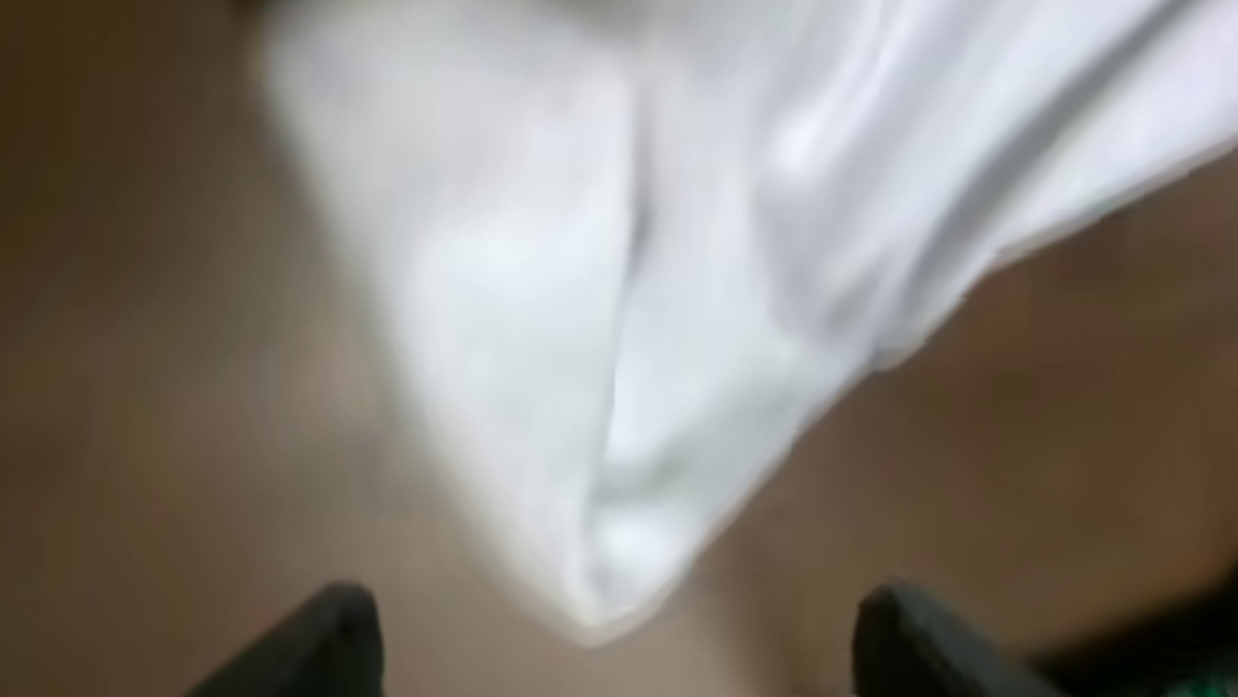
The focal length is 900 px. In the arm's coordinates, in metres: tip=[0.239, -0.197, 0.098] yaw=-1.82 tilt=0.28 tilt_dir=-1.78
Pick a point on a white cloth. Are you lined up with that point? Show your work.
White cloth: at (740, 61)
Where the gripper would land: (476, 251)
Error right in the picture ~ 0.057 m
Error up in the picture ~ 0.038 m
Picture right, in the arm's axes = (cos(yaw), sin(yaw)) = (cos(-1.82), sin(-1.82)) = (-0.247, -0.969)
Picture up, in the arm's axes = (-sin(yaw), cos(yaw)) = (0.969, -0.247)
Move = error right * picture right + error up * picture up = 0.057 * (-0.247, -0.969) + 0.038 * (0.969, -0.247) = (0.023, -0.065) m
Goal = tip + move = (0.239, -0.197) + (0.023, -0.065) = (0.262, -0.262) m
Distance to move = sqrt(0.023**2 + (-0.065)**2) = 0.069 m
Lined up (within 0.02 m)? 0.069 >= 0.02, so no
